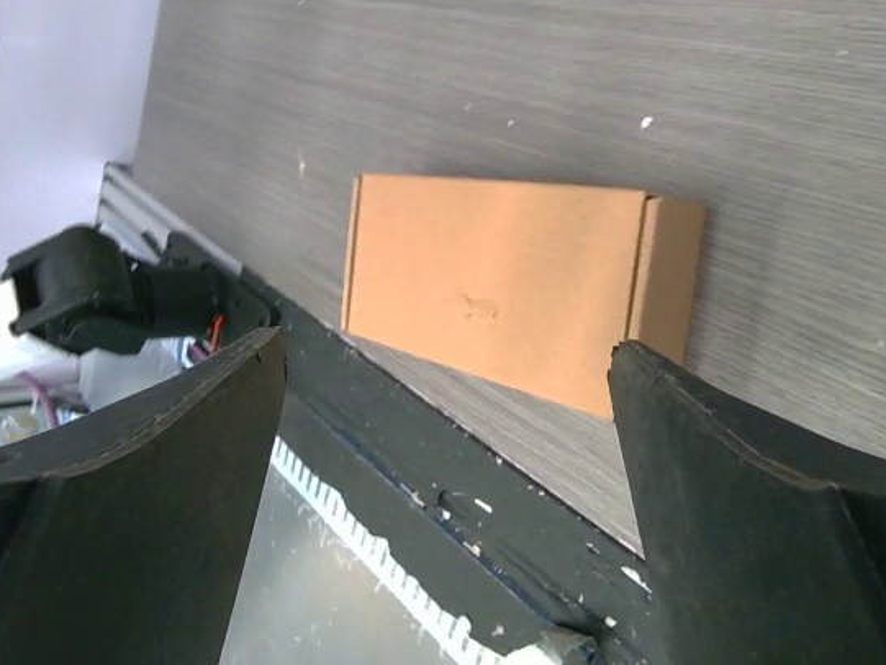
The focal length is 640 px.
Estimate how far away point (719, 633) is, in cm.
8.8
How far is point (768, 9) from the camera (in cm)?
25.8
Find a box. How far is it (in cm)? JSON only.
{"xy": [511, 284], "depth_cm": 28.4}
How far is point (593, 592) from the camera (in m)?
0.312
